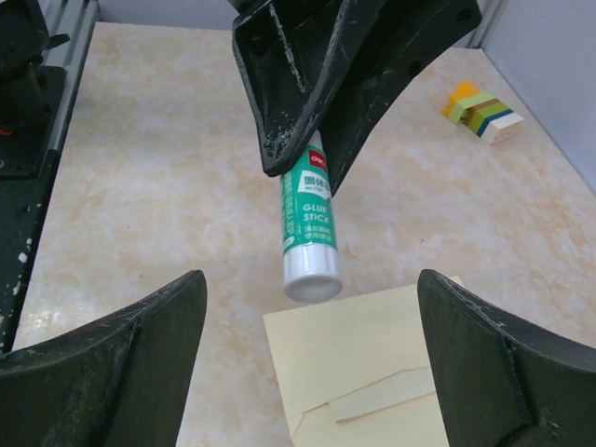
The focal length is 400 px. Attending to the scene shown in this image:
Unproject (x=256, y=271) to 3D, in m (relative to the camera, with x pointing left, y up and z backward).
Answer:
(0.041, -0.048, -0.410)

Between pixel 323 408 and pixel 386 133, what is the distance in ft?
1.277

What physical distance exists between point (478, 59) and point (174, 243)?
0.684 m

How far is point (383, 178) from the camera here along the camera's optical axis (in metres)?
0.519

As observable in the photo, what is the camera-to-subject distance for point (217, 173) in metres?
0.484

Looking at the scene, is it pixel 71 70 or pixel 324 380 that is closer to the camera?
pixel 324 380

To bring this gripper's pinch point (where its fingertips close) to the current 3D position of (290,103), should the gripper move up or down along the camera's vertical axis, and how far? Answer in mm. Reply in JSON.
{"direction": "up", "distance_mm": 70}

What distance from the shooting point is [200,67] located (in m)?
0.612

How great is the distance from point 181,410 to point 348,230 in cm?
35.1

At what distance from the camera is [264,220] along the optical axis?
0.451 metres

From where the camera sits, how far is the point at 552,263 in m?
0.470

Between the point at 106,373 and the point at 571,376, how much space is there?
0.083 metres

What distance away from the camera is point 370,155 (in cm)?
54.3

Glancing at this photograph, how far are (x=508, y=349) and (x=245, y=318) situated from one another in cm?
31.8

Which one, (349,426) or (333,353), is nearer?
(349,426)

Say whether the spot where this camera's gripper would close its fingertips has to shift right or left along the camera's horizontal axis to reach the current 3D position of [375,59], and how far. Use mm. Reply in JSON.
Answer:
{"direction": "right", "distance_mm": 30}

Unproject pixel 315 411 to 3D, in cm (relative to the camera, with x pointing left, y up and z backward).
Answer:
(-1.5, -15.6, -33.3)

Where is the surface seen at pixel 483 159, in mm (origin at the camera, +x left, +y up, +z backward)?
(-272, 94, -573)

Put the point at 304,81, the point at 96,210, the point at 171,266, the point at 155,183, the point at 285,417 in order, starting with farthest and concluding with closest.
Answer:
the point at 155,183, the point at 96,210, the point at 171,266, the point at 285,417, the point at 304,81

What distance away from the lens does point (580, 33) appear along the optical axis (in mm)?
604

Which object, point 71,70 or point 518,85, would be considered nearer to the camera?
point 71,70

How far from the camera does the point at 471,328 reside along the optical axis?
97 millimetres

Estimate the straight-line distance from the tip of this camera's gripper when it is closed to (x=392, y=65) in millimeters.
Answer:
103

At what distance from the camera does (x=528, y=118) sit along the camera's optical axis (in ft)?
2.165

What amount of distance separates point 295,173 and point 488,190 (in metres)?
0.464

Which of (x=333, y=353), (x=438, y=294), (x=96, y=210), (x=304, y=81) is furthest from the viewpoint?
(x=96, y=210)

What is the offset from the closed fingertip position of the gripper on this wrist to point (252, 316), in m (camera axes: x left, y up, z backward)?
(0.047, -0.065, -0.231)
